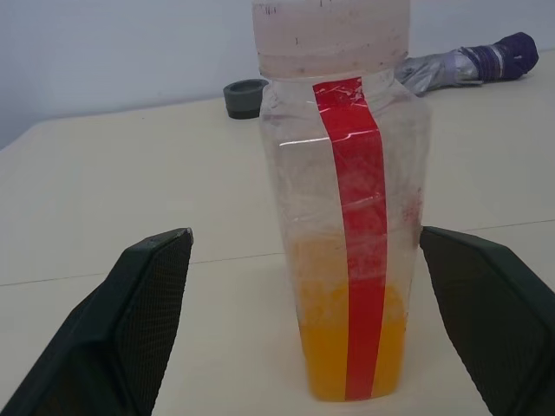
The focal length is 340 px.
Query: The bottle at (347, 217) — depth?
Result: 0.099 meters
Query: Depth reading at the spot at (311, 243)?
Result: 0.106 meters
Query: How much distance lies between the spot at (379, 286) and the orange drink at (324, 347), point to point?
Result: 0.036 meters
